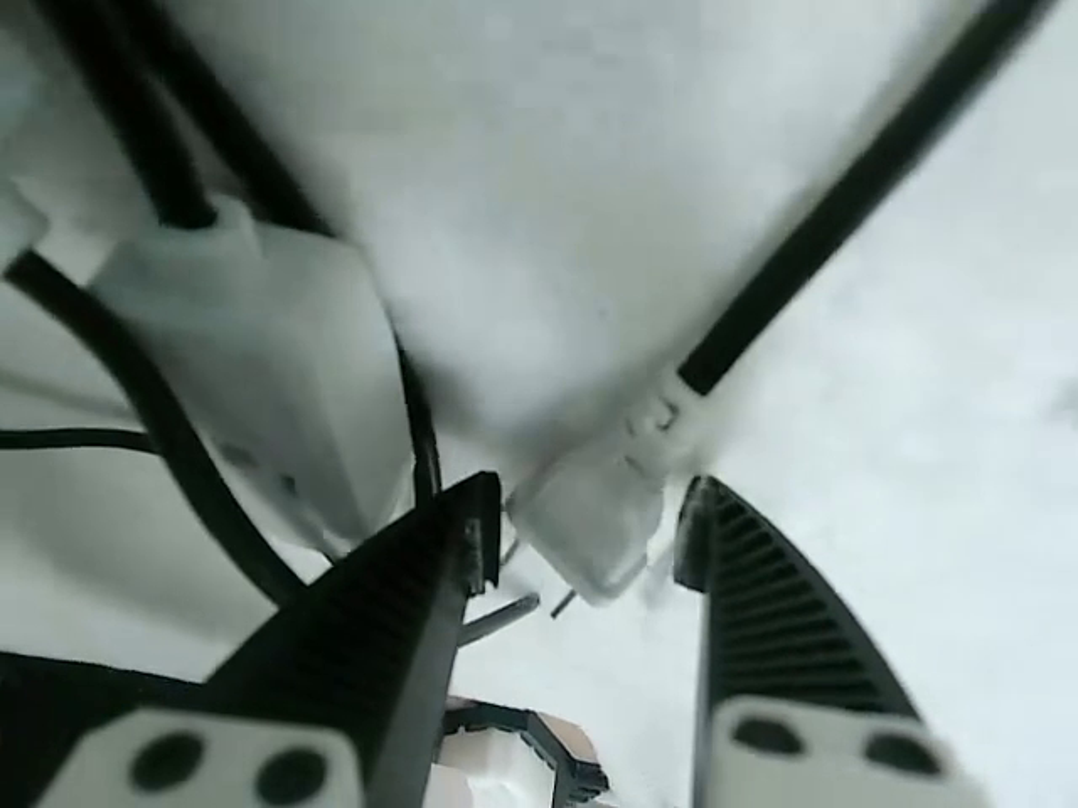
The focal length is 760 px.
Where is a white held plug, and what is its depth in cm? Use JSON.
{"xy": [587, 519], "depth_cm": 11.7}
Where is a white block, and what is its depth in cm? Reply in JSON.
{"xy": [278, 361], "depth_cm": 8.4}
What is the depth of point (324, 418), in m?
0.092
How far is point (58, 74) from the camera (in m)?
0.086
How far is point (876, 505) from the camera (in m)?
0.121
